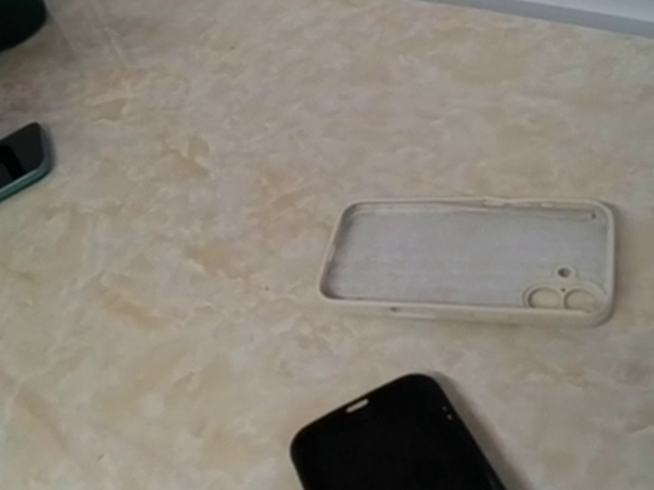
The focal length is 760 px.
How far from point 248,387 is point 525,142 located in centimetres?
21.6

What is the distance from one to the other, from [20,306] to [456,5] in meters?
0.391

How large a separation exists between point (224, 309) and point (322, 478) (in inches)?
4.90

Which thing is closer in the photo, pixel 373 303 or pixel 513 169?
pixel 373 303

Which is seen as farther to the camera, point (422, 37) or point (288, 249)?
point (422, 37)

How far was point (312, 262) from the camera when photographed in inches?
16.82

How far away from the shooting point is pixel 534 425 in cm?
32.9

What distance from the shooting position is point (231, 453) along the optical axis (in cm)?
36.0

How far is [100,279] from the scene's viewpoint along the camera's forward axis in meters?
0.464

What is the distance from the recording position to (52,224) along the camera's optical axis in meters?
0.513

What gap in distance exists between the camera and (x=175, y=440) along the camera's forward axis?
374 millimetres

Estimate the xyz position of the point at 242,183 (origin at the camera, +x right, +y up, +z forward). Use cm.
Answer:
(-5.5, 3.9, 48.7)

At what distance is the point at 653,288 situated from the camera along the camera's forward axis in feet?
1.170

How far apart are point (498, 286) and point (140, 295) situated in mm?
208

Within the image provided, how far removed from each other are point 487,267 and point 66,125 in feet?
1.225

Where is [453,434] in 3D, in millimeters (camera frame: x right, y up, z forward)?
(56, -84, 330)

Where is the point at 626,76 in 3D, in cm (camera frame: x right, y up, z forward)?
(19.0, 10.6, 45.7)

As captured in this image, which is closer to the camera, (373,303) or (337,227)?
(373,303)

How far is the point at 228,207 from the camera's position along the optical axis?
1.561ft

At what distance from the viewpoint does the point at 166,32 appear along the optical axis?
2.125ft

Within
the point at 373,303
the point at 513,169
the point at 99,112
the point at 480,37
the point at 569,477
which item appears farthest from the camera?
the point at 99,112

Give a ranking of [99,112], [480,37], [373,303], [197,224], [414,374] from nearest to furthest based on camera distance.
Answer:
[414,374] → [373,303] → [197,224] → [480,37] → [99,112]

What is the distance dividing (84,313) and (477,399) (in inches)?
9.50
